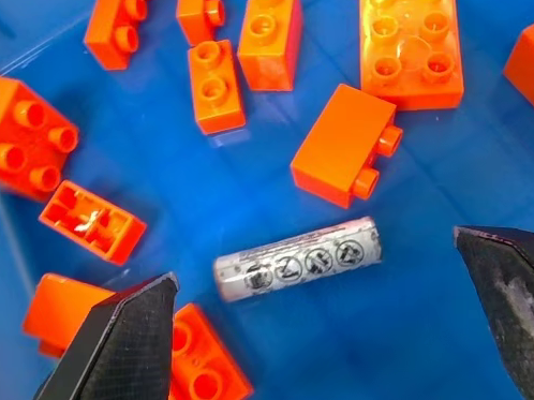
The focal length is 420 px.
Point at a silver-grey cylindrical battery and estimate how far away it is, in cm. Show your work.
Pixel: (297, 257)
Endpoints: (216, 282), (379, 237)
Size in the image = √((379 - 216)² + (282 - 237)²) = 169 px
Real size ≈ 5.0 cm
Depth = focal length × real size / size in the image = 420 × 5.0 / 169 = 12.4 cm
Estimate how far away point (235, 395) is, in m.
0.118
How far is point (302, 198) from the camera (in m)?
0.139
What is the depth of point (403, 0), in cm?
14.1
